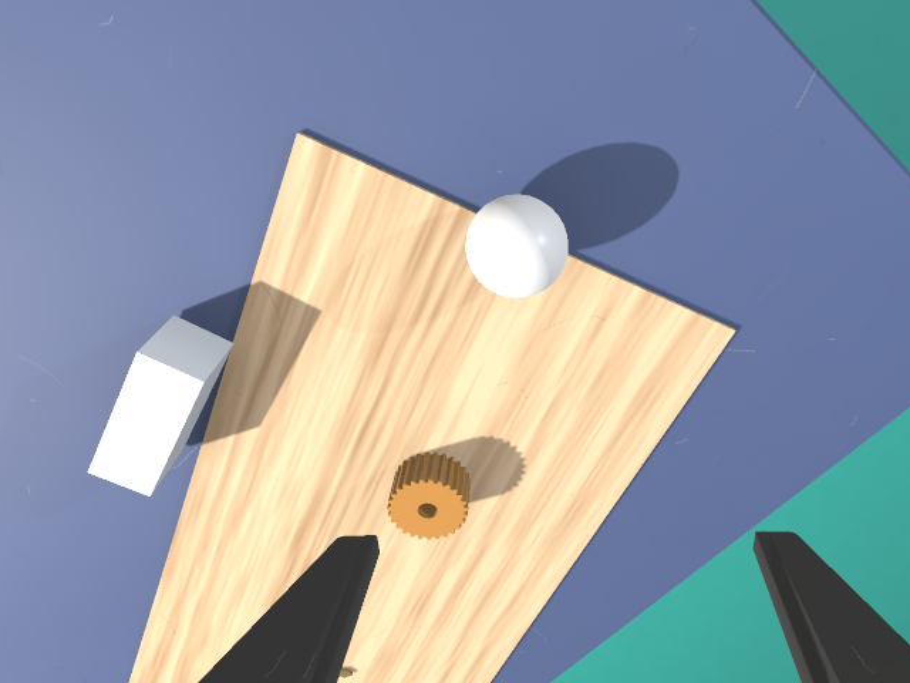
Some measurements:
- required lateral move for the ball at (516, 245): Left.
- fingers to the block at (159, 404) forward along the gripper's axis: 157 millimetres.
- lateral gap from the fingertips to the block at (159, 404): 177 millimetres left.
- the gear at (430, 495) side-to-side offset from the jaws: 66 millimetres left.
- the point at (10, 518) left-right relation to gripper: Left.
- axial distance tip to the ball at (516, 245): 153 millimetres.
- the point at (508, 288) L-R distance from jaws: 21 millimetres left.
